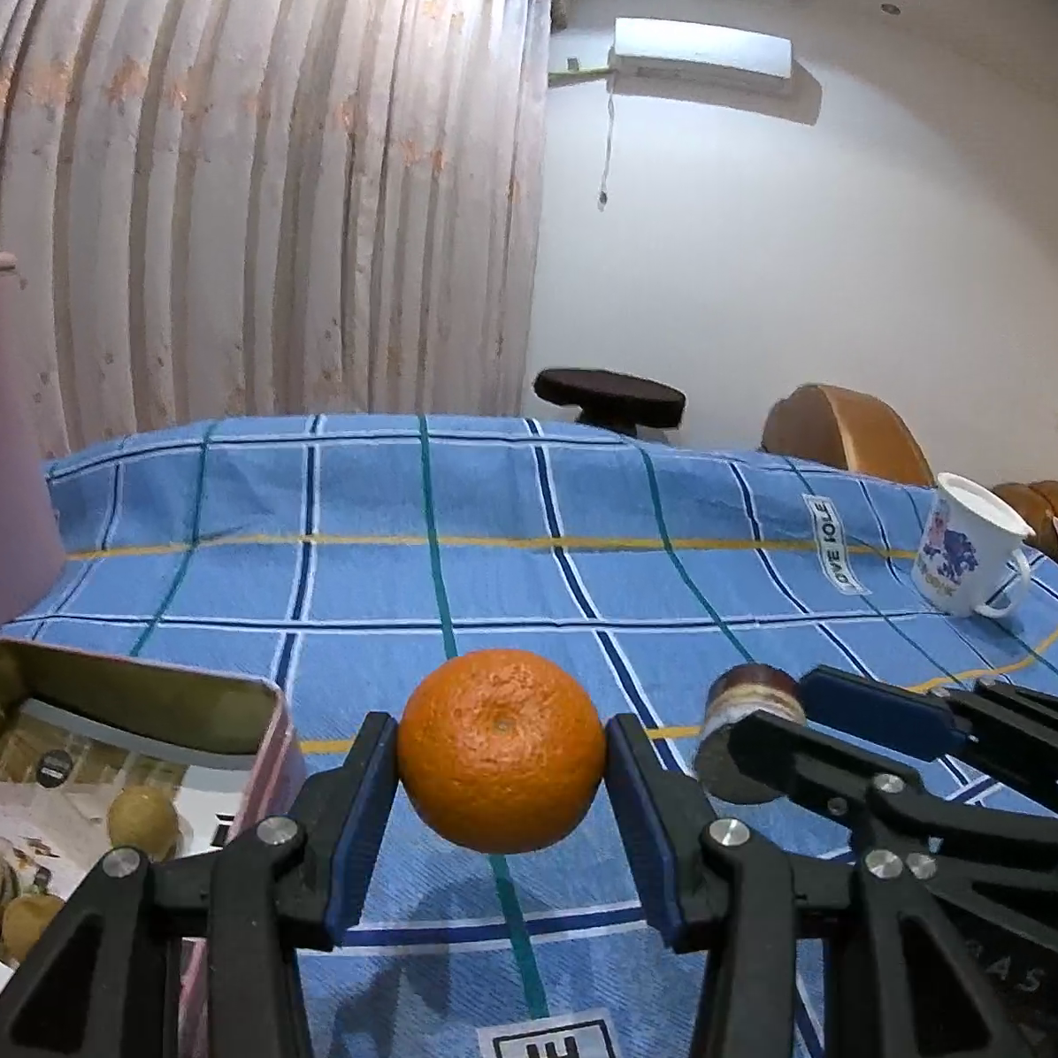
which direction in depth does the cloth at pixel 332,557 travel to get to the smaller orange fruit at pixel 499,733: farther from the camera or closer to it?
closer
Moving the cloth at pixel 332,557 toward the smaller orange fruit at pixel 499,733: is that a move to the left or to the right in this view?
right
Is the gripper opening of 21 millimetres wide enough to fit around the smaller orange fruit at pixel 499,733?
No.
The smaller orange fruit at pixel 499,733 stays where it is. Does the cloth at pixel 332,557 need to move up or down in the image to get there?
down
